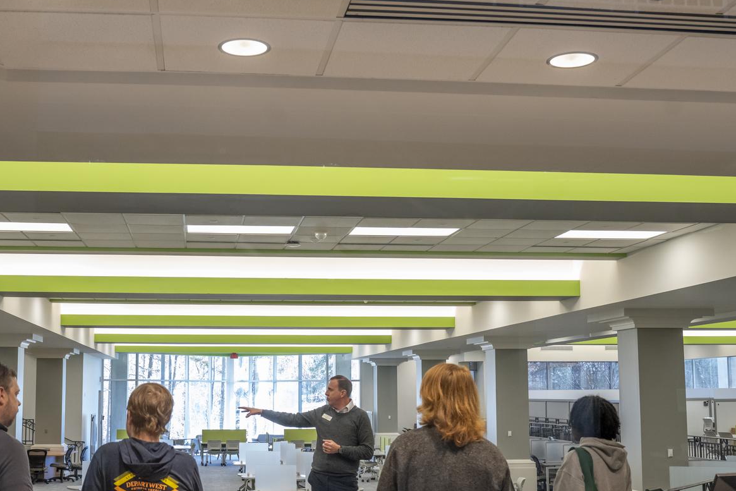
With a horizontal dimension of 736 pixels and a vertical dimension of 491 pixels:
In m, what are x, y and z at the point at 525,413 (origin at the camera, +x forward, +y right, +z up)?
(16.00, 2.76, -2.97)

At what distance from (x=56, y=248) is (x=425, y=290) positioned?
4558mm

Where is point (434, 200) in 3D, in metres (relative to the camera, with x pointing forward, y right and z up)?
(5.68, 0.41, 0.28)

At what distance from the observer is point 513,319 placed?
13.2 m

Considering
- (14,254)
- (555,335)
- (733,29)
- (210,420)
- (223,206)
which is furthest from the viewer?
(210,420)

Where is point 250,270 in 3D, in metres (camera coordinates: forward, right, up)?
(11.04, -1.46, -0.31)

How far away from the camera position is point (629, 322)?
1112 centimetres

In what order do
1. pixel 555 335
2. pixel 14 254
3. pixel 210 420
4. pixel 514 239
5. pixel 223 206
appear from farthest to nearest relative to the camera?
pixel 210 420 → pixel 555 335 → pixel 14 254 → pixel 514 239 → pixel 223 206

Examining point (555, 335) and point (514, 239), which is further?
point (555, 335)

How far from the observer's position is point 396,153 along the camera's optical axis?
460cm

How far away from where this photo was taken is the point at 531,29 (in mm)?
3294

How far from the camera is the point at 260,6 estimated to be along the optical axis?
3002 millimetres

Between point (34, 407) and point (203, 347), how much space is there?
7.70 m

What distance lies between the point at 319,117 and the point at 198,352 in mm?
26434

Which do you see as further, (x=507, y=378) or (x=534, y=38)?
(x=507, y=378)

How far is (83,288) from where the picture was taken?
10.6 metres

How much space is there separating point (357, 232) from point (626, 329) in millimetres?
4797

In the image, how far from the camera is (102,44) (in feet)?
10.9

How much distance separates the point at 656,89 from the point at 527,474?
11542 mm

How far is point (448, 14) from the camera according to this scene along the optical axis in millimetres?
3128

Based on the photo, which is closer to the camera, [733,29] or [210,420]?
[733,29]

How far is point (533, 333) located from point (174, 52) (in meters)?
12.3

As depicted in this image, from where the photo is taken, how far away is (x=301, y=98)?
12.8 ft
